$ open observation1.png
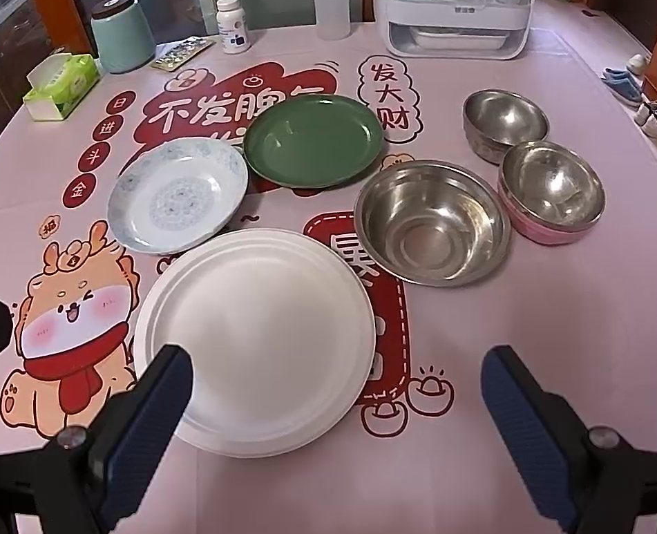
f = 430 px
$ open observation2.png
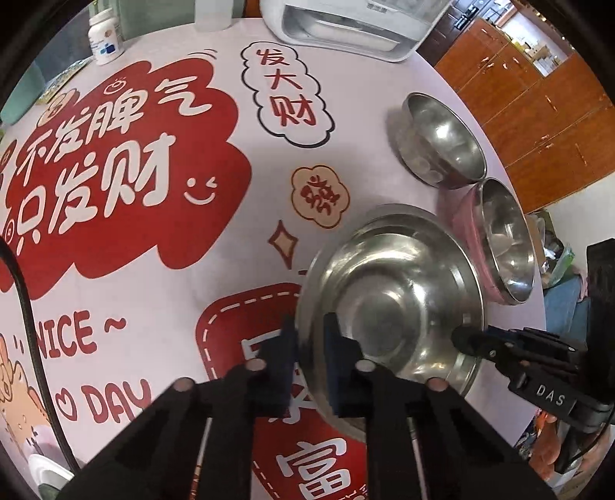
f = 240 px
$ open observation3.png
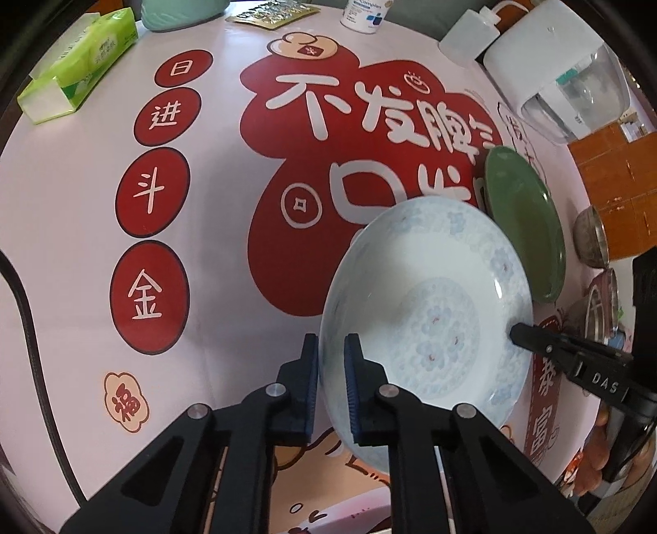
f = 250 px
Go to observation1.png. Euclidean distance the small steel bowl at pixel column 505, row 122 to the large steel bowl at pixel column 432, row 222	177 mm.
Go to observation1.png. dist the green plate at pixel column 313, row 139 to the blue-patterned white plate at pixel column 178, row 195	185 mm.
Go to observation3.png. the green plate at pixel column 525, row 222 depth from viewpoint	211 mm.
